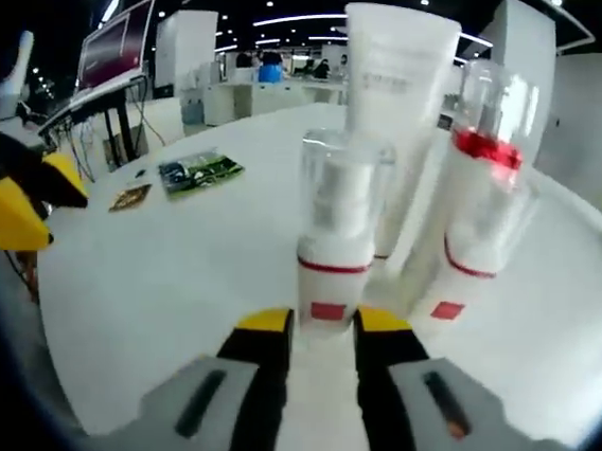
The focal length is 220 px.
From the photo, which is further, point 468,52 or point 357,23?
point 468,52

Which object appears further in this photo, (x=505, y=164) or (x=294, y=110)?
(x=294, y=110)

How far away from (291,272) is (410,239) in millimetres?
126

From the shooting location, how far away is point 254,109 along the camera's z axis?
276.4 centimetres

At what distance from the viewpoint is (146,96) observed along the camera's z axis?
124.95 inches

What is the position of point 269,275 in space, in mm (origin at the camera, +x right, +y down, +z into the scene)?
(-26, 41, 176)

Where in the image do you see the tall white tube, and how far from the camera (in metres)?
[399,78], 0.080 metres

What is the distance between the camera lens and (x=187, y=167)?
0.327 m

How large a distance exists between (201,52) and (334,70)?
304.6 cm

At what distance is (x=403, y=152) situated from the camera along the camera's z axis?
9.9 centimetres

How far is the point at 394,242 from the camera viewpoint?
140 millimetres

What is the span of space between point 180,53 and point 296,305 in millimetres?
4670

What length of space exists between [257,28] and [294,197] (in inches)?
249.40

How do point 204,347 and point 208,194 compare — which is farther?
point 208,194

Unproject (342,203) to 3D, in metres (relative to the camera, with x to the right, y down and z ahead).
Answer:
(0.013, -0.007, 0.066)

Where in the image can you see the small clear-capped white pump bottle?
(337,239)

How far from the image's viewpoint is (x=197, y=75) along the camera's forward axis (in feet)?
10.075

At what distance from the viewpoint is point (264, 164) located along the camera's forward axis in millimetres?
341

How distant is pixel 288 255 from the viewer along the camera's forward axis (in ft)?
0.636
